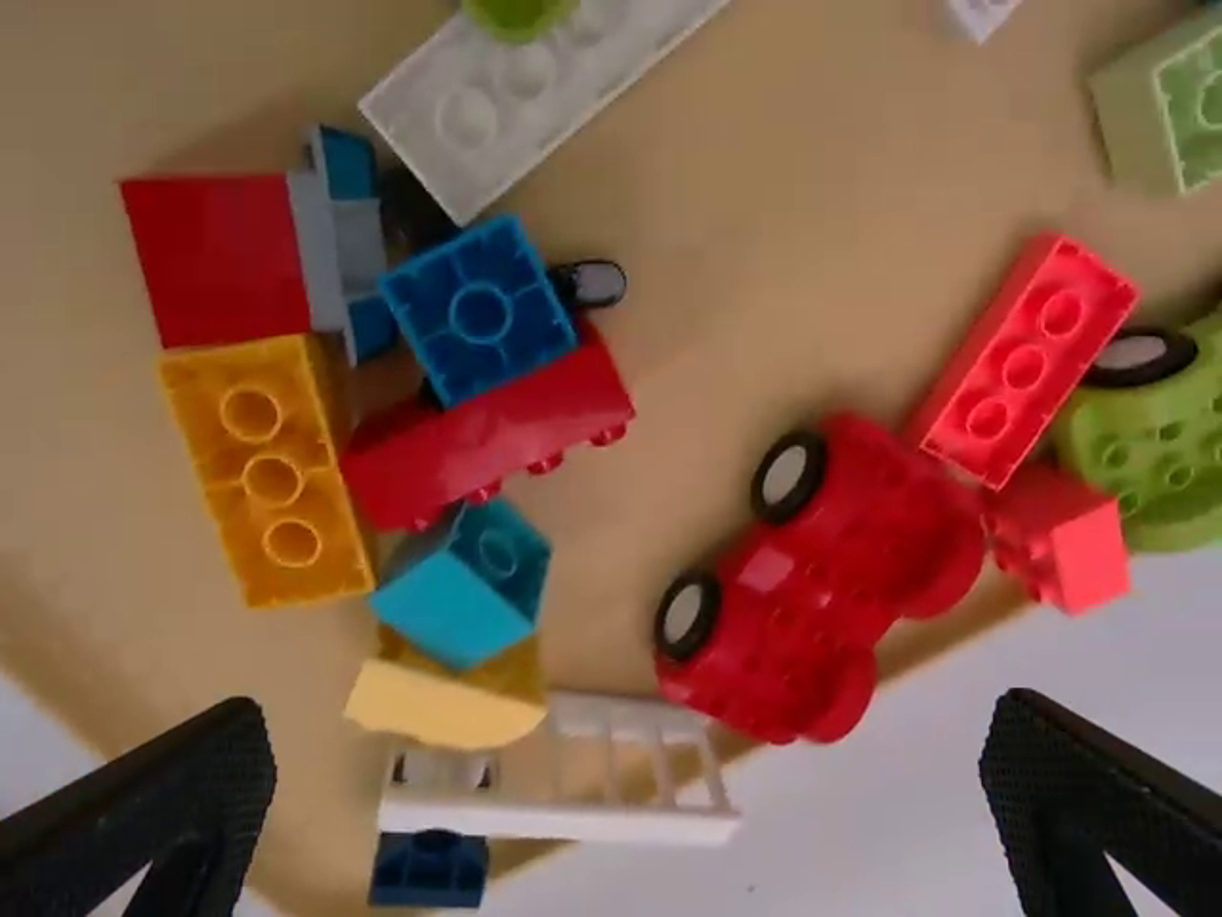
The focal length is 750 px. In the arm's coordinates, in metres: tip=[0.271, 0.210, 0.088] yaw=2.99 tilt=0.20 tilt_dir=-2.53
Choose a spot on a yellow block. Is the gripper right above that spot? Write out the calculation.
Yellow block: pixel (443, 705)
Going straight down, the gripper lands at: (566, 455)
Offset right in the picture ~ -0.035 m
Offset up in the picture ~ -0.057 m
Picture right, in the arm's axes = (cos(yaw), sin(yaw)) = (cos(2.99), sin(2.99)) = (-0.989, 0.151)
Picture up, in the arm's axes = (-sin(yaw), cos(yaw)) = (-0.151, -0.989)
Move = offset right * picture right + offset up * picture up = -0.035 * (-0.989, 0.151) + (-0.057) * (-0.151, -0.989) = (0.043, 0.051) m
New position = tip + move = (0.271, 0.210) + (0.043, 0.051) = (0.314, 0.261) m
Distance to move = sqrt(0.043**2 + 0.051**2) = 0.067 m
Lined up (within 0.02 m)? 0.067 >= 0.02, so no
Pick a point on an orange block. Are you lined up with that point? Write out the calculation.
Orange block: pixel (270, 469)
Going straight down, the gripper lands at: (566, 455)
Offset right in the picture ~ -0.073 m
Offset up in the picture ~ 0.005 m
Picture right, in the arm's axes = (cos(yaw), sin(yaw)) = (cos(2.99), sin(2.99)) = (-0.989, 0.151)
Picture up, in the arm's axes = (-sin(yaw), cos(yaw)) = (-0.151, -0.989)
Move = offset right * picture right + offset up * picture up = -0.073 * (-0.989, 0.151) + 0.005 * (-0.151, -0.989) = (0.071, -0.016) m
New position = tip + move = (0.271, 0.210) + (0.071, -0.016) = (0.342, 0.194) m
Distance to move = sqrt(0.071**2 + (-0.016)**2) = 0.073 m
Lined up (within 0.02 m)? 0.073 >= 0.02, so no
